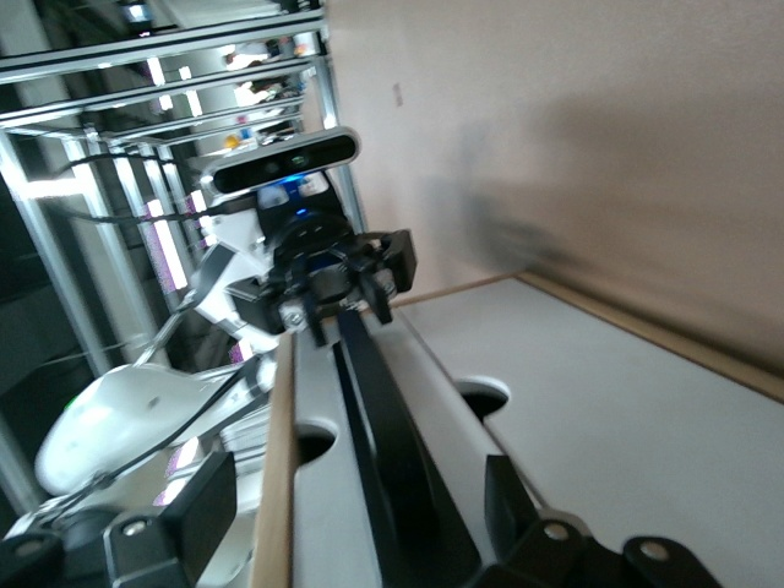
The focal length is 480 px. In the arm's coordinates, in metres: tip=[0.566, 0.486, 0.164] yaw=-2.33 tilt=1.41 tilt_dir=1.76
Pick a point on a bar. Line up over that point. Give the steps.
Bar: pixel (381, 430)
Going straight down, the gripper lands at: (765, 342)
Error right in the picture ≈ -0.004 m
Error up in the picture ≈ 0.023 m, ignoring height (the point only appears below the landing spot because of the viewpoint)
Picture right, in the arm's axes = (cos(yaw), sin(yaw)) = (cos(-2.33), sin(-2.33)) = (-0.688, -0.725)
Picture up, in the arm's axes = (-sin(yaw), cos(yaw)) = (0.725, -0.688)
Move = error right × picture right + error up × picture up = -0.004 × (-0.688, -0.725) + 0.023 × (0.725, -0.688) = (0.019, -0.013) m
New position = tip + move = (0.566, 0.486) + (0.019, -0.013) = (0.585, 0.473) m
Distance to move = √(0.019² + (-0.013)²) = 0.023 m
Already lined up (within 0.02 m)? 0.023 ≥ 0.02, so no
